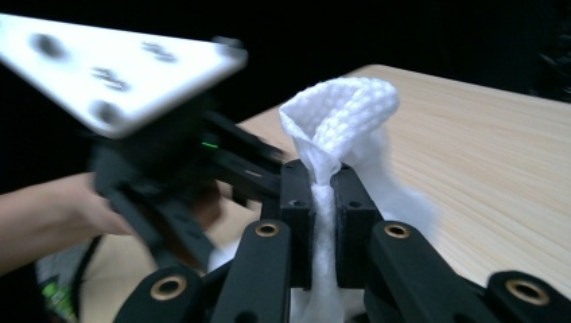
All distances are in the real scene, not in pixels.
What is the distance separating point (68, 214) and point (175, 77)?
165 millimetres

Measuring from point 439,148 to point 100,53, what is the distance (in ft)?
1.174

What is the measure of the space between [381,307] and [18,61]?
5.74 inches

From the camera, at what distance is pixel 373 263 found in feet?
0.221

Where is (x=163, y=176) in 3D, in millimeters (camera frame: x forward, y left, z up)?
(147, 61, -8)

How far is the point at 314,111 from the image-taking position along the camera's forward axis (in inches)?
4.35

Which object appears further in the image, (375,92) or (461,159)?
(461,159)

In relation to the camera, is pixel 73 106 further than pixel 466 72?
No

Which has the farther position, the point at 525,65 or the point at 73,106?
the point at 525,65

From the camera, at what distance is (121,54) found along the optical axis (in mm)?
111

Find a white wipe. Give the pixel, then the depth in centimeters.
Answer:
(337, 127), 10.6 centimeters

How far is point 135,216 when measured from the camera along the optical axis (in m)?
0.137

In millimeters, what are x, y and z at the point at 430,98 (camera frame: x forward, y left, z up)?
(458, -228, 98)

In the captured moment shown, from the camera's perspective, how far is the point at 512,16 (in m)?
1.028

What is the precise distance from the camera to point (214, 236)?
1.043ft

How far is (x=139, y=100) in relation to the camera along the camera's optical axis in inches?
3.98

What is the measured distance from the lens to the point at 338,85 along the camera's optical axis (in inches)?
4.26

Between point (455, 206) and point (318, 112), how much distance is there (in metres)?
0.237
